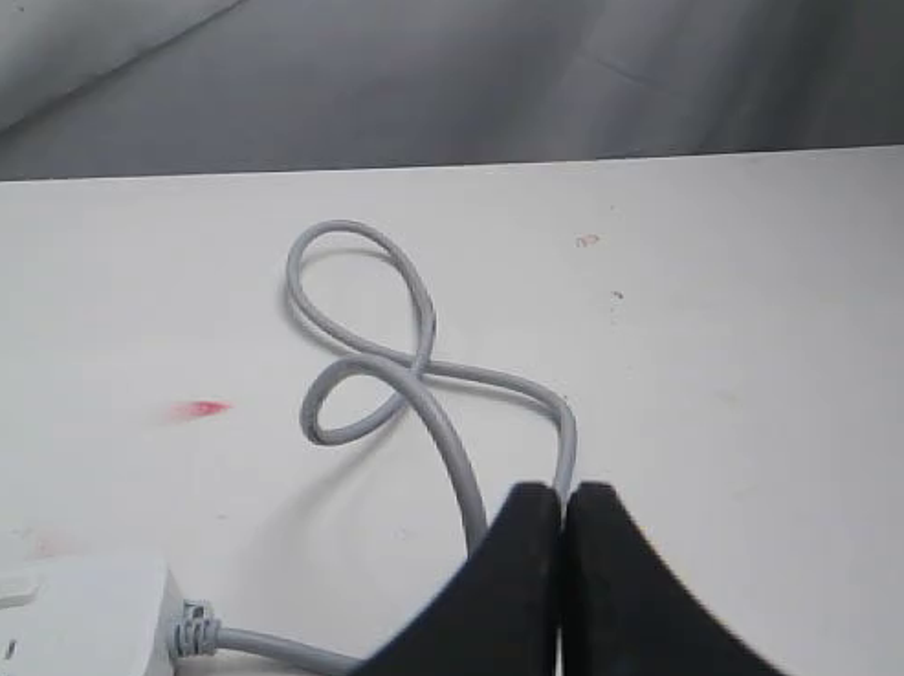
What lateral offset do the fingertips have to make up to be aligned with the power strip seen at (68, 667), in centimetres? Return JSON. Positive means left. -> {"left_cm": 14.7}
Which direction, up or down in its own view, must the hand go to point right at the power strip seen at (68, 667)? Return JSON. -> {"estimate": "down"}
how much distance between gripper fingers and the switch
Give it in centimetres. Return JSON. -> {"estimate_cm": 26.4}
